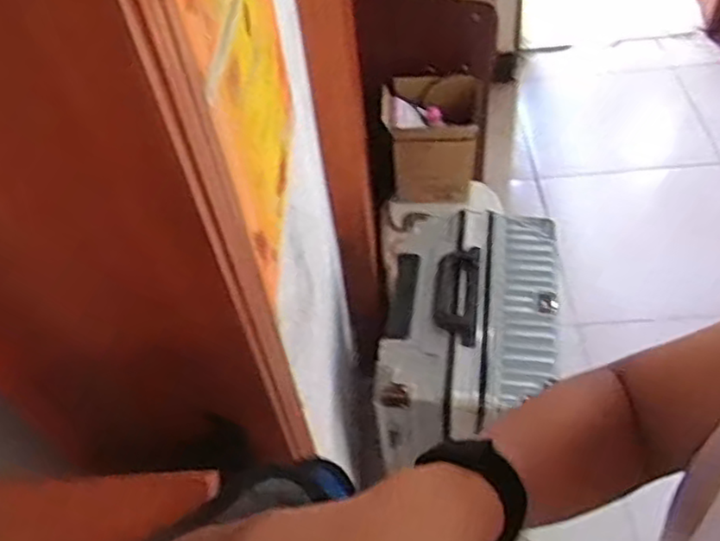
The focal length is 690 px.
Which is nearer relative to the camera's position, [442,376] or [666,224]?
[442,376]

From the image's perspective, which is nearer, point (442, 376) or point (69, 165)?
point (69, 165)

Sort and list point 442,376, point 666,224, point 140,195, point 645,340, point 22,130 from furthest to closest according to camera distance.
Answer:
point 666,224
point 645,340
point 442,376
point 140,195
point 22,130

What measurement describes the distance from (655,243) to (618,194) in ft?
0.62

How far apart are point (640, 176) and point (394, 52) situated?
0.97 meters

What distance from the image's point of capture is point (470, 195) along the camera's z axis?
1.73 meters

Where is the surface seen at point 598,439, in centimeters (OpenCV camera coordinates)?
(16.9, 11.9, 48.8)

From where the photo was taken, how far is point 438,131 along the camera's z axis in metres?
1.49

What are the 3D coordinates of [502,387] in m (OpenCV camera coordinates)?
(0.218, 0.178, 1.052)

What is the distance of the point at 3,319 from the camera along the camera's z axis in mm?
472

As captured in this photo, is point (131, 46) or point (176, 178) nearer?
point (131, 46)

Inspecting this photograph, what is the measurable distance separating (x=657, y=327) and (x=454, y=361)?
0.90 m

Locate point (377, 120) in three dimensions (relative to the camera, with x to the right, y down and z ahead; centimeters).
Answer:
(3.8, -32.0, 147.9)

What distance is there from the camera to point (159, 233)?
16.74 inches

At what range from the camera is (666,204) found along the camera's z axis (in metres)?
2.11

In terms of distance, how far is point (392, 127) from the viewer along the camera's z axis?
1.50 m

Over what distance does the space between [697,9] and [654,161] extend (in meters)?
0.61

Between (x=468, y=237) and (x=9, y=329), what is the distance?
87.2 cm

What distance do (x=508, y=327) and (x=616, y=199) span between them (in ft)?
4.07

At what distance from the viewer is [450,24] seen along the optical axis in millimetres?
1523

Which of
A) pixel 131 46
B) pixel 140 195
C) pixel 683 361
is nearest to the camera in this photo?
pixel 131 46

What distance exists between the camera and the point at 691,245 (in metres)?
2.11

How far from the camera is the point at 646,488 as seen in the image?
45.8 cm
